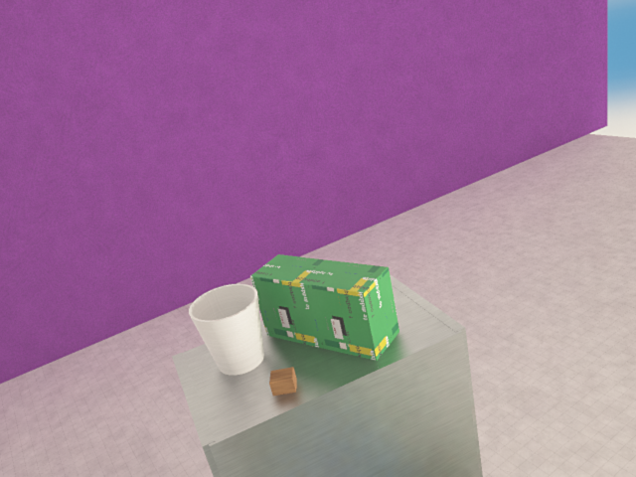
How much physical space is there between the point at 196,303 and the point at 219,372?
0.308ft

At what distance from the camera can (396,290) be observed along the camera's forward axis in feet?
2.681

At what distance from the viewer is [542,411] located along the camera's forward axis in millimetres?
2356

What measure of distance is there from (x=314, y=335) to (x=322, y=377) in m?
0.065

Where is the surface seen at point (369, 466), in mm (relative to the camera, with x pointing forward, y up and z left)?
(703, -287, -64)

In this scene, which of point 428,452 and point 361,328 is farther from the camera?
point 428,452

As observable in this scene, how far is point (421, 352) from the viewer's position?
26.76 inches

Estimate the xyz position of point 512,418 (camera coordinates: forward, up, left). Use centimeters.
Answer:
(235.3, -75.9, -81.4)

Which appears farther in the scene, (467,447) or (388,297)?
(467,447)

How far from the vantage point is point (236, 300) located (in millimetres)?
742

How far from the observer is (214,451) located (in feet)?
1.983

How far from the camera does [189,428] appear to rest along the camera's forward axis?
2702 millimetres

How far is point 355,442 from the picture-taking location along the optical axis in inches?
26.83

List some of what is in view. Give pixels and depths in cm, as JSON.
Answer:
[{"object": "cup", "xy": [233, 332], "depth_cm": 67.2}, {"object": "box", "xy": [328, 304], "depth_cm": 67.9}, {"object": "block", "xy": [282, 381], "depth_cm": 64.6}]

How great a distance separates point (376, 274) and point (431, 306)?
132mm

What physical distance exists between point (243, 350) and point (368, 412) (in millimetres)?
169

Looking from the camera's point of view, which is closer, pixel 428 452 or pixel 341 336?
pixel 341 336

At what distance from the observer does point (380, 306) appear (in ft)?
2.207
